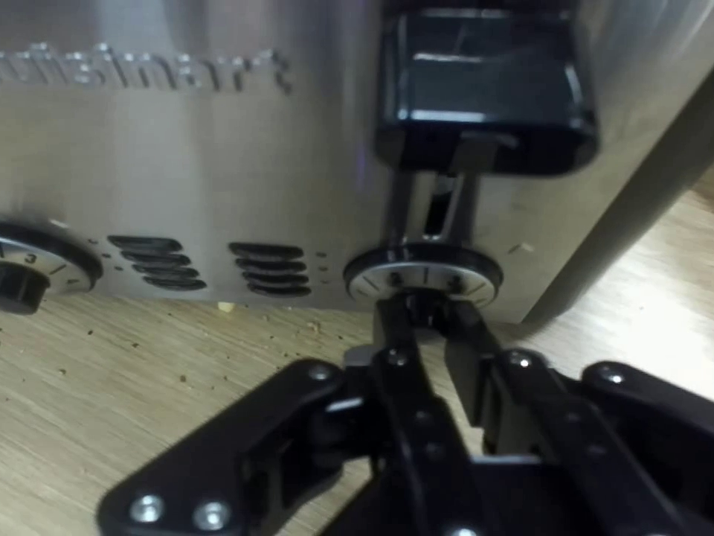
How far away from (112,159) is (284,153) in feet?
0.14

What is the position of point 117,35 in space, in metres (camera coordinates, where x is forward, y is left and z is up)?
(0.098, 0.044, 0.043)

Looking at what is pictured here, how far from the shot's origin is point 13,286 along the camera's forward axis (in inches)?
6.95

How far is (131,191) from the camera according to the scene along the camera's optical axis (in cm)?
14.4

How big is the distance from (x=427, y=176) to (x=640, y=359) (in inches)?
5.81

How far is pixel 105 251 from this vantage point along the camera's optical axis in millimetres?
178

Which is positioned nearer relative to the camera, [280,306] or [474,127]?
[474,127]

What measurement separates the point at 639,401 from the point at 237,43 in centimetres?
10.5

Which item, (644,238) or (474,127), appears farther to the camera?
(644,238)

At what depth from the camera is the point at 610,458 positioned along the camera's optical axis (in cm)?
8.9

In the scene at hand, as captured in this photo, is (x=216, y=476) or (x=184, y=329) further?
(x=184, y=329)

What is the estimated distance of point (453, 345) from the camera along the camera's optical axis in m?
0.16

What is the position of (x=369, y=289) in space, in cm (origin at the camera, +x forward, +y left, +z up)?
(17.3, -0.4, -0.7)

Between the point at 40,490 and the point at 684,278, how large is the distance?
0.27 metres

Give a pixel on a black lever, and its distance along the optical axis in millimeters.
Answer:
(485, 97), 82 millimeters

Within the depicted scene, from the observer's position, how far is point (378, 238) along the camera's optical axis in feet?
0.51

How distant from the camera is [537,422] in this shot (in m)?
0.10

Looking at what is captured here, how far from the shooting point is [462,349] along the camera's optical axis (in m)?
0.15
